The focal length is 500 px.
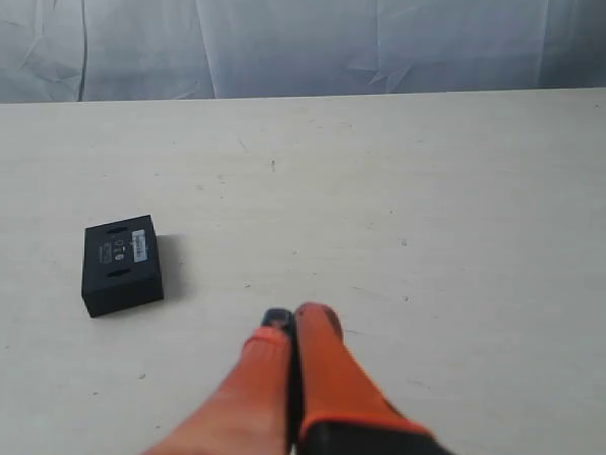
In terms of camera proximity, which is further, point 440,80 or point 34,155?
point 440,80

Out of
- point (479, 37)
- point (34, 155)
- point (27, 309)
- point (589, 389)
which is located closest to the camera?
point (589, 389)

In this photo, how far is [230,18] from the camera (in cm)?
68.3

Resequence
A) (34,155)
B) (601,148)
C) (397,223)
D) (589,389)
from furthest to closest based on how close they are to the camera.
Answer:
1. (34,155)
2. (601,148)
3. (397,223)
4. (589,389)

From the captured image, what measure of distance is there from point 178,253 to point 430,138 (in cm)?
30.4

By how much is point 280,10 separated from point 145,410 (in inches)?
21.56

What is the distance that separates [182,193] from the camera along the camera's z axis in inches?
19.23

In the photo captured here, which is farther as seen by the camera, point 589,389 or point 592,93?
point 592,93

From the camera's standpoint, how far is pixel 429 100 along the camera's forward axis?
0.63 m

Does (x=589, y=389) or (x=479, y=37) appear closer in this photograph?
(x=589, y=389)

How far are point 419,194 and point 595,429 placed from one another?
23.8cm

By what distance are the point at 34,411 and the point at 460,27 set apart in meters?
0.64

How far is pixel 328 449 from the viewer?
0.216ft

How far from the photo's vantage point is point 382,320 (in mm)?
348

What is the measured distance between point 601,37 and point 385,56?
281mm

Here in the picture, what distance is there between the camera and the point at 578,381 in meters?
0.30

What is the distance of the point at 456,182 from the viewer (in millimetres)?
480

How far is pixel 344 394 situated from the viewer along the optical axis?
81 mm

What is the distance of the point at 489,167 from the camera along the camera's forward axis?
0.50 m

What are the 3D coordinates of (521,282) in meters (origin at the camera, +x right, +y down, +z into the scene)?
(0.159, 0.040, 0.371)

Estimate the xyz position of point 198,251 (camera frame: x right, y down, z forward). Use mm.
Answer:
(-87, 20, 417)

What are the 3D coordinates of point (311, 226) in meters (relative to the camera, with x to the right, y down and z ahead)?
(0.008, -0.001, 0.436)

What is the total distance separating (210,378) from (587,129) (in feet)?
1.57
